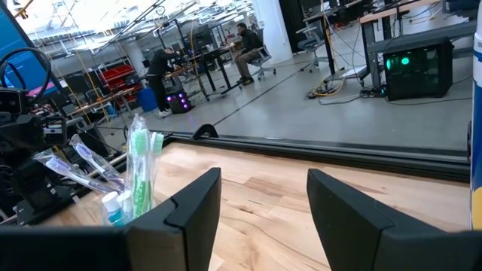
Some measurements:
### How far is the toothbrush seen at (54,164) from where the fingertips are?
15.5 inches

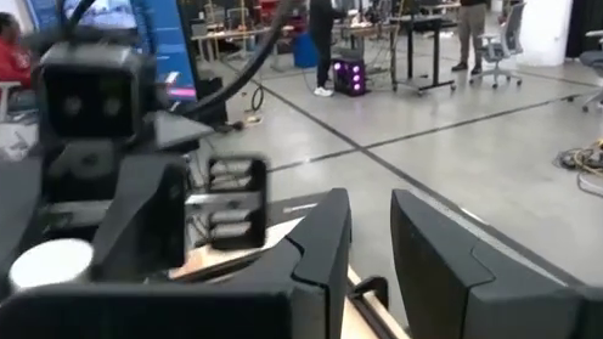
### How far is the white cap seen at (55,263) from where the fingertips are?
4.2 inches

